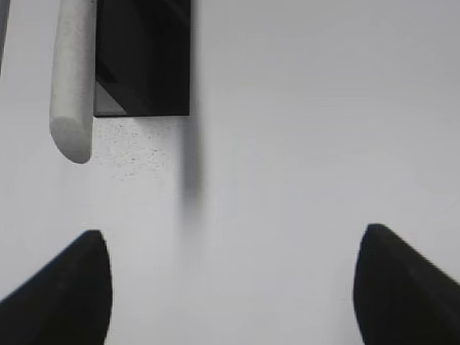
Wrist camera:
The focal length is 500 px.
### Suppose the picture were reflected as in a mirror. Where would the gripper sit relative to the handle, left or right?
left

### Would turning the camera right reduce the error in centring the handle?
no

